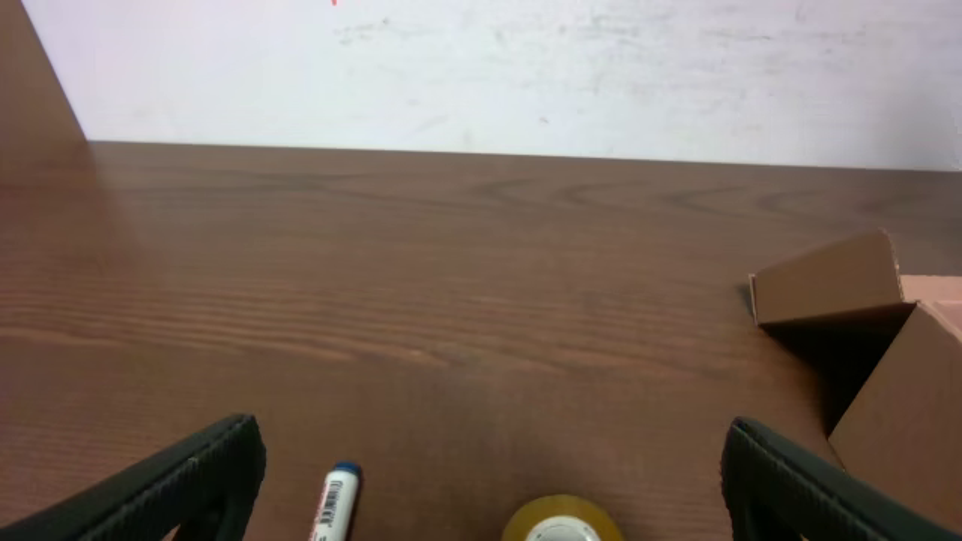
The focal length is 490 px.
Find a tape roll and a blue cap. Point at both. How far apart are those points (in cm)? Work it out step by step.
Tape roll: pixel (562, 517), depth: about 21.4 cm
Blue cap: pixel (346, 466), depth: about 24.0 cm
Difference in the image plane: about 10.3 cm
Depth difference = 24.0 - 21.4 = 2.6 cm
Total distance = sqrt(difference in the image plane^2 + depth difference^2) = sqrt(10.3^2 + 2.6^2) = 10.6 cm
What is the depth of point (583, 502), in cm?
22.0
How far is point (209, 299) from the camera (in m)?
0.37
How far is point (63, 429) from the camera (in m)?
0.27
